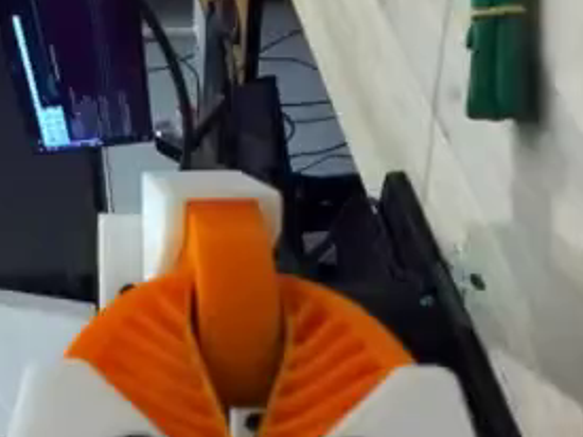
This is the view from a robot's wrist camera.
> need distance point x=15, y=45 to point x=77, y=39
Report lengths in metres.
0.170 m
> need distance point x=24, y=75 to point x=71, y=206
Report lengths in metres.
0.860 m
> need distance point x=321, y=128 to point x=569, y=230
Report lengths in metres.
2.434 m
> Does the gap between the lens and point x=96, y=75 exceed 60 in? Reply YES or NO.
YES
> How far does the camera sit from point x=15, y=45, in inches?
82.9 in
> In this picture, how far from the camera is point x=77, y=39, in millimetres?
2129 mm
